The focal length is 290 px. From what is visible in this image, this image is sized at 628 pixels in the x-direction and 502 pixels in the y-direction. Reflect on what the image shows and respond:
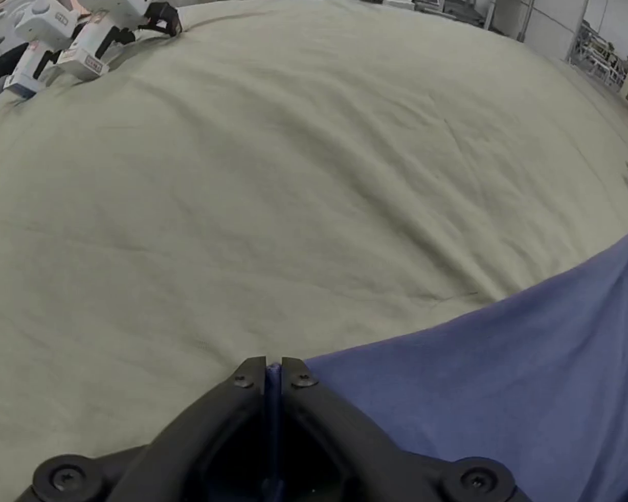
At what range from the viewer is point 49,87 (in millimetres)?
308

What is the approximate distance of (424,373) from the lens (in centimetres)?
12.3

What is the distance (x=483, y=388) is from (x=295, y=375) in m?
0.10

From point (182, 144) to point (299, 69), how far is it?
0.17 meters

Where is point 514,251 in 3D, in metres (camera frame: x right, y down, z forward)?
(0.138, 0.002, 0.170)

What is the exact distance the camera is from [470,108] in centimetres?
27.1

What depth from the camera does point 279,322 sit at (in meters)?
0.14

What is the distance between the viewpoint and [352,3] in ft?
1.79

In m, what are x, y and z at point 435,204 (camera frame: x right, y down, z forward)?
(0.083, -0.030, 0.186)

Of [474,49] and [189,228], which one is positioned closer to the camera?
[189,228]

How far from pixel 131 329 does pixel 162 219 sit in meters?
0.07

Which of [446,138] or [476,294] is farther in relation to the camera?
[446,138]

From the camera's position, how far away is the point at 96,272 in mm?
139

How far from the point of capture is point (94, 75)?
296 millimetres

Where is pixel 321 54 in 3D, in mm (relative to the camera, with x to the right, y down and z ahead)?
(17, -252, 319)

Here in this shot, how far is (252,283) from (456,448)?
5.15 inches

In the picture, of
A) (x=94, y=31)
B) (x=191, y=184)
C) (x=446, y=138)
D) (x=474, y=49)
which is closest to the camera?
(x=191, y=184)

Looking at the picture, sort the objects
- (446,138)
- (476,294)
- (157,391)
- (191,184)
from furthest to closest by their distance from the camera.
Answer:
1. (446,138)
2. (191,184)
3. (476,294)
4. (157,391)

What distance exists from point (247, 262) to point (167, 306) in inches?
1.91

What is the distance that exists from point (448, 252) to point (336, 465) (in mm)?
139

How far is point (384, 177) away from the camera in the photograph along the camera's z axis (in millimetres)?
195

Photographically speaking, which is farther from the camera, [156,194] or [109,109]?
[109,109]

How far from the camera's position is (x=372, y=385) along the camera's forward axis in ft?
0.39
